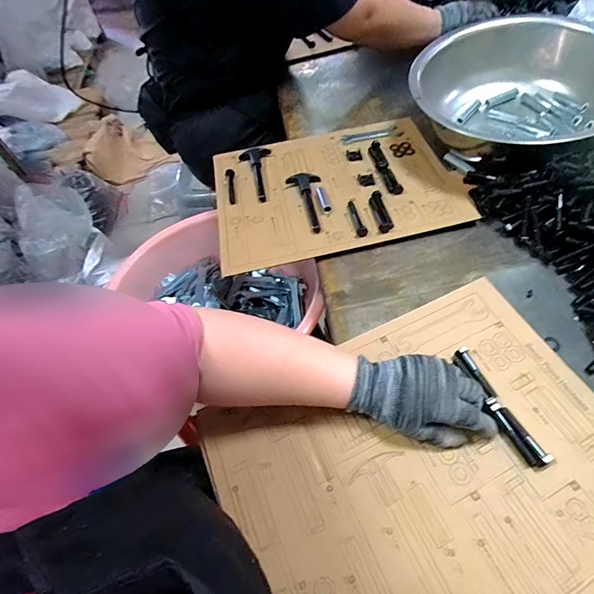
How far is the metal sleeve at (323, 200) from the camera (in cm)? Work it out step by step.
Edge pixels: (317, 186), (328, 213)
Physical span ~ 4.5 cm
Span in pixels = sqrt((328 - 317)**2 + (213 - 186)**2) = 29 px
Focal length ~ 370 px
Depth = focal length * physical span / span in pixels = 370 * 4.5 / 29 = 57.4 cm
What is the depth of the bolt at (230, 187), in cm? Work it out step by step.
Edge pixels: (229, 169), (231, 205)
Physical span ~ 6.0 cm
Span in pixels = sqrt((231 - 229)**2 + (205 - 169)**2) = 36 px
Depth = focal length * physical span / span in pixels = 370 * 6.0 / 36 = 61.7 cm
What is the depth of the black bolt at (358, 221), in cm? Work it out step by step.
Edge pixels: (348, 202), (365, 236)
Physical span ~ 5.7 cm
Span in pixels = sqrt((365 - 348)**2 + (236 - 202)**2) = 38 px
Depth = focal length * physical span / span in pixels = 370 * 5.7 / 38 = 55.5 cm
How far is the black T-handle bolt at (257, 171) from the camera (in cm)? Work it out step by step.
Edge pixels: (264, 148), (259, 202)
Physical span ~ 9.1 cm
Span in pixels = sqrt((264 - 259)**2 + (202 - 148)**2) = 54 px
Depth = focal length * physical span / span in pixels = 370 * 9.1 / 54 = 62.4 cm
